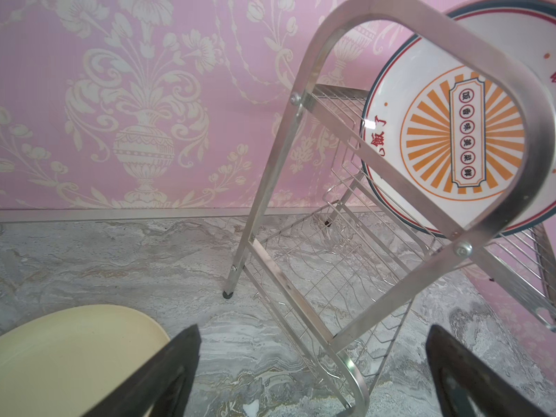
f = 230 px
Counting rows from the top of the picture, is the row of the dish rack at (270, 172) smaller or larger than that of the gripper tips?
smaller
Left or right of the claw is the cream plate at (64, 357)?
left
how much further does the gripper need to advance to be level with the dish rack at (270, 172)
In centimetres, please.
about 16.7 centimeters
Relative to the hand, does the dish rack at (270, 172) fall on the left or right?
left
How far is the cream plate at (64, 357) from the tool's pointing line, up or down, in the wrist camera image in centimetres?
down: 17.7 centimeters
